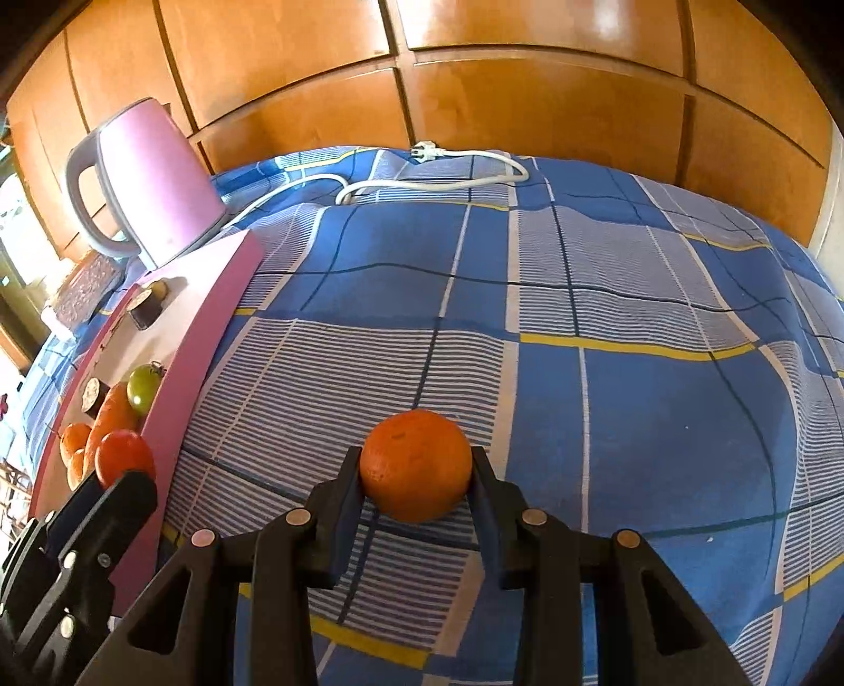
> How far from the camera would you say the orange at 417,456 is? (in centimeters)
9.6 cm
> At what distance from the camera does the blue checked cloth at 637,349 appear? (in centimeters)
14.9 cm
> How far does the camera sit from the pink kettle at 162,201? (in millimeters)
264 mm
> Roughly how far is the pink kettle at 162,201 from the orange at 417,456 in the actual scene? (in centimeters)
41.8 cm
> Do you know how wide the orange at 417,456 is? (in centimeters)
3.7 cm
